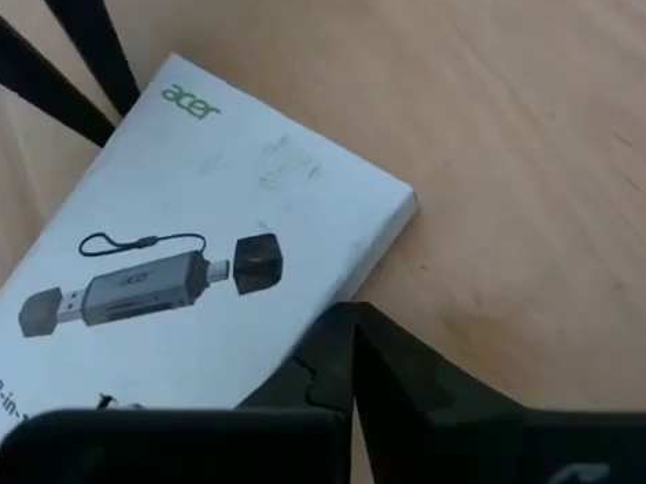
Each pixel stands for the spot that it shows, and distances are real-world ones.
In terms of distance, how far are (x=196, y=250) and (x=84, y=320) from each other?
1.54 inches

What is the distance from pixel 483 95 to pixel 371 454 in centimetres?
9.2

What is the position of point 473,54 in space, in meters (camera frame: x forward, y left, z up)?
(0.121, -0.041, 0.051)

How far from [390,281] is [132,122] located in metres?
0.091

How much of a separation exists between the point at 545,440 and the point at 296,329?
0.076m

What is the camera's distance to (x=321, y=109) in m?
0.131

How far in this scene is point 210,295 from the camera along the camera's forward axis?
0.376ft

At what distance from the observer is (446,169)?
0.116m

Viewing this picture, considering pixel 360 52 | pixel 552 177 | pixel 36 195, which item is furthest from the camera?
pixel 36 195

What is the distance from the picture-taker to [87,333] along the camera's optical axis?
0.397 ft

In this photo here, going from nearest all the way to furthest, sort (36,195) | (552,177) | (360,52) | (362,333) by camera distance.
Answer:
(362,333) → (552,177) → (360,52) → (36,195)

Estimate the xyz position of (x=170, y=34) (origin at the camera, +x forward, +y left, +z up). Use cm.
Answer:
(15.5, 5.4, 7.4)

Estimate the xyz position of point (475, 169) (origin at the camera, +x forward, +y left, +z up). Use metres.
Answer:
(0.114, -0.038, 0.018)

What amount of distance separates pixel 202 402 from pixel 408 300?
5.7 centimetres

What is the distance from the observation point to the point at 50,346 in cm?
12.4

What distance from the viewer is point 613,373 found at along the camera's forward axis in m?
0.095

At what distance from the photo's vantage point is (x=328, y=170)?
11.4 centimetres

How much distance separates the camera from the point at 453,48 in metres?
0.123

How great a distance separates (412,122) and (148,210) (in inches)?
3.08

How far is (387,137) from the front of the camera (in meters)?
0.122

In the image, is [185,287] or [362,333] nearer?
[362,333]

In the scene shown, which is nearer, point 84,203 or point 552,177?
point 552,177

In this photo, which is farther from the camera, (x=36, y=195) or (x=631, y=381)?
(x=36, y=195)
